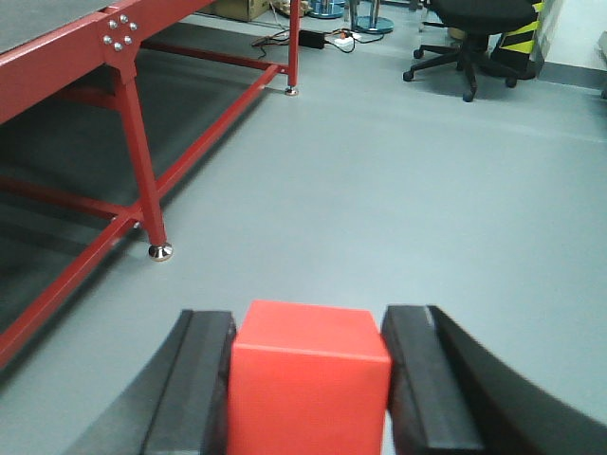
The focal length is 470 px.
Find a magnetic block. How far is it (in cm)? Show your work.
Location: (310, 370)
Edges: (231, 376), (388, 389)
Size in pixels = sqrt((388 - 231)^2 + (389 - 376)^2) = 158 px
Physical size ≈ 3.1 cm
Distance = focal length * physical size / size in pixels = 470 * 3.1 / 158 = 9.2 cm
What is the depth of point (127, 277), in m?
1.502
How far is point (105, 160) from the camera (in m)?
1.977
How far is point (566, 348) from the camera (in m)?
1.360
